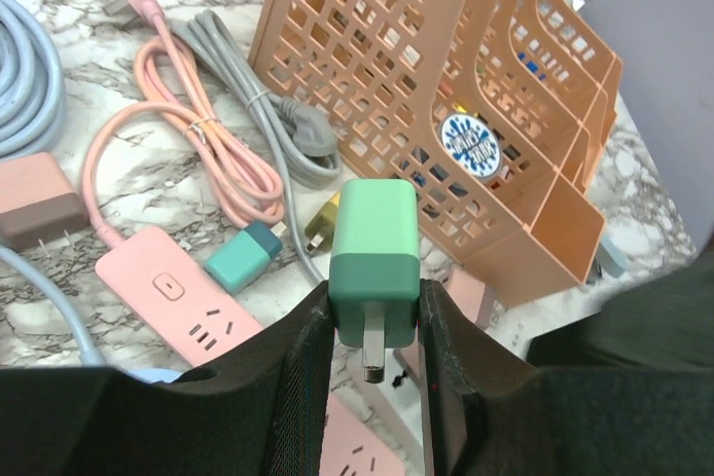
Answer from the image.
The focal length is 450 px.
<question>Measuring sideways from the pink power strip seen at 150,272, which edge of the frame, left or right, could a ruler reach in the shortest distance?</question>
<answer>Left</answer>
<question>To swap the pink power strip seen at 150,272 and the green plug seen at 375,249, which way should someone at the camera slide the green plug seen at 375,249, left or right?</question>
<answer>Left</answer>
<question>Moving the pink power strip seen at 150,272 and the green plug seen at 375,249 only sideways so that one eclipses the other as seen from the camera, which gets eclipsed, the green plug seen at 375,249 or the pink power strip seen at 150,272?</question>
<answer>The pink power strip</answer>
